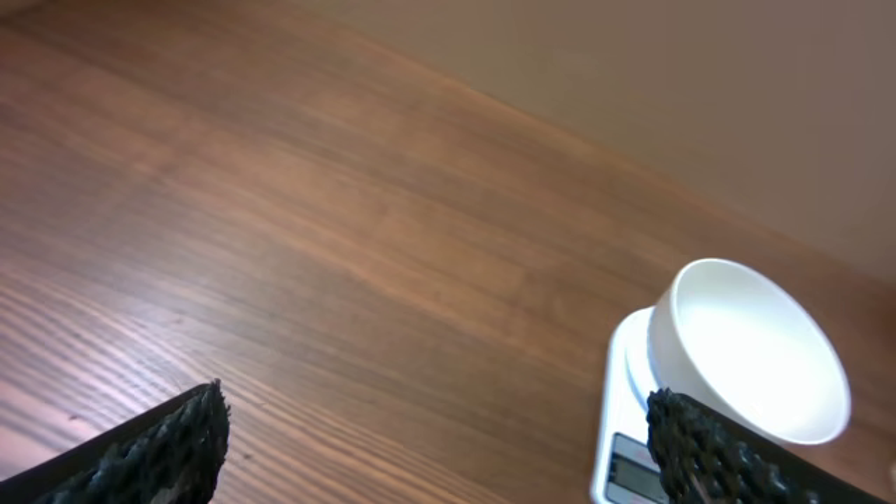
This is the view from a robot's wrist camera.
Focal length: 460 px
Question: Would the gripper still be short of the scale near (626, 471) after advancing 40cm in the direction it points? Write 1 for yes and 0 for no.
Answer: 0

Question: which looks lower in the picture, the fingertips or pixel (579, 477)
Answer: pixel (579, 477)

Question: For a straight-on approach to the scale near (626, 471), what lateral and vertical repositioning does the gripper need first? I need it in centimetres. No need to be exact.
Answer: 14cm to the right; 25cm down

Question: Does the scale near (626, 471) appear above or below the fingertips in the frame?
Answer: below

